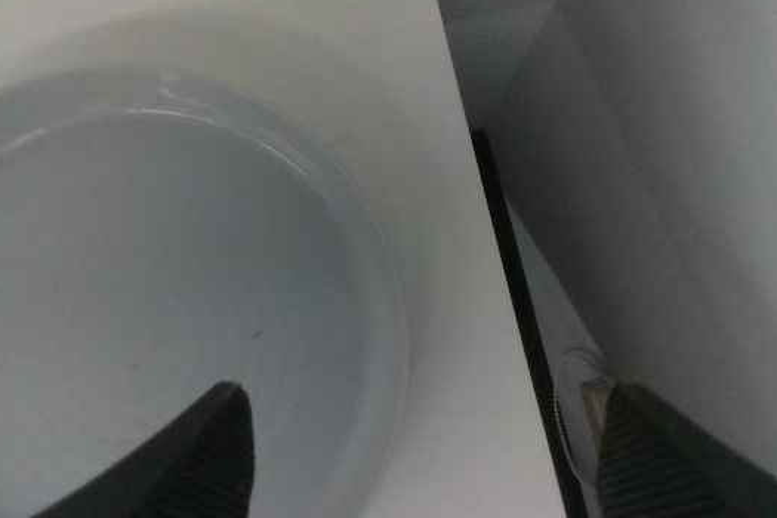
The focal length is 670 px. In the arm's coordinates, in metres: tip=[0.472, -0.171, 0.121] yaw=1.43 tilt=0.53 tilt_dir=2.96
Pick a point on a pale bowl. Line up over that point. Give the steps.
Pale bowl: pixel (114, 281)
Spot straight below the gripper: (403, 406)
Gap right in the picture ≈ -0.098 m
Gap up in the picture ≈ 0.041 m
Picture right, in the arm's axes = (cos(yaw), sin(yaw)) = (cos(1.43), sin(1.43)) = (0.140, 0.990)
Picture up, in the arm's axes = (-sin(yaw), cos(yaw)) = (-0.990, 0.140)
Move = gap right × picture right + gap up × picture up = -0.098 × (0.140, 0.990) + 0.041 × (-0.990, 0.140) = (-0.054, -0.091) m
Target = tip + move = (0.472, -0.171) + (-0.054, -0.091) = (0.418, -0.262) m
Length of the move = √((-0.054)² + (-0.091)²) = 0.106 m
Already lined up (within 0.02 m)? 0.106 ≥ 0.02, so no
